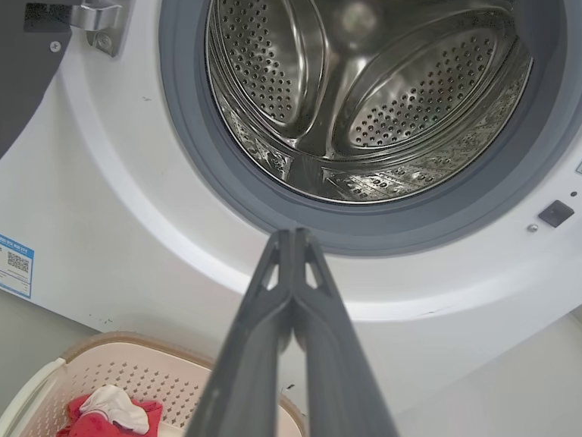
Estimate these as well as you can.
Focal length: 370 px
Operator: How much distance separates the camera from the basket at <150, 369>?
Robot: approximately 45.2 cm
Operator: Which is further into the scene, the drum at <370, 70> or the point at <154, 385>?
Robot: the drum at <370, 70>
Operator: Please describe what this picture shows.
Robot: The picture shows a gray gripper in front of an open, white front-loading washing machine with an empty metal drum, with a pale pink basket holding red and white fabric at the lower left.
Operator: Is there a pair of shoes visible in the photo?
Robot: No, there are no shoes visible in the photo.
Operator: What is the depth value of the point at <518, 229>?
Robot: approximately 34.9 cm
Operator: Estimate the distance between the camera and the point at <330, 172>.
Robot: approximately 72.2 cm
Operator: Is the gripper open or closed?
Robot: The gripper is closed.
